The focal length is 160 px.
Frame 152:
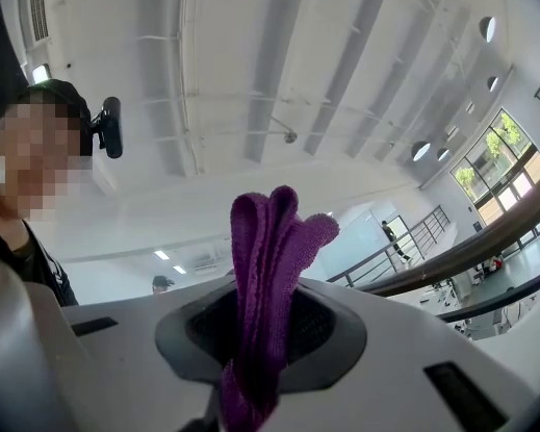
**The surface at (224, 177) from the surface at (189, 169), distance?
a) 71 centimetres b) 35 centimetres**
a)

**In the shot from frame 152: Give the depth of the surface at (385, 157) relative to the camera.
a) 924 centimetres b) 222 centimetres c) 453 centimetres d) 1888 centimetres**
c)

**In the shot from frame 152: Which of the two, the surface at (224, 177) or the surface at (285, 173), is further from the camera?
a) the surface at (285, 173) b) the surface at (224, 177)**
a)

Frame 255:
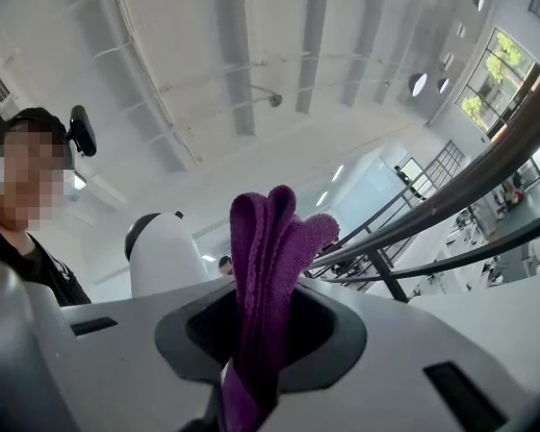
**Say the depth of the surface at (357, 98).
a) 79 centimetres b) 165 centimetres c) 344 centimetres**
c)

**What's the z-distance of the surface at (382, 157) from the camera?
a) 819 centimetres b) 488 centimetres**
b)

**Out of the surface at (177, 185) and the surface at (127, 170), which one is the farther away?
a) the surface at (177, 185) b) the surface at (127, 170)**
a)

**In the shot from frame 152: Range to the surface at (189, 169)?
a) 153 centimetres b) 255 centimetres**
b)

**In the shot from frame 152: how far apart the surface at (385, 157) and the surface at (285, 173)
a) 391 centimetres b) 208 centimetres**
a)

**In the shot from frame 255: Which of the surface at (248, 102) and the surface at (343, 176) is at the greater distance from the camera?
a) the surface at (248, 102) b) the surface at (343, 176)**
b)

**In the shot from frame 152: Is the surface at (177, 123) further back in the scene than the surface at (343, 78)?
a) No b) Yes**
a)

